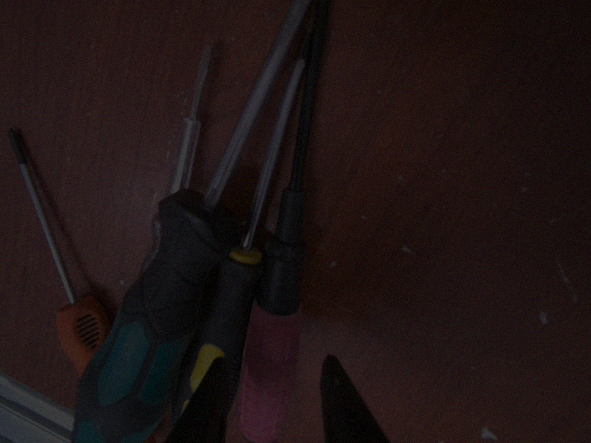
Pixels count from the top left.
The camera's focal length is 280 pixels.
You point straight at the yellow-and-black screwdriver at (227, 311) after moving 1.7 cm to the left and 1.0 cm up.
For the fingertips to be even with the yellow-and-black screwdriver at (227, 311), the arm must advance 1.7 cm.
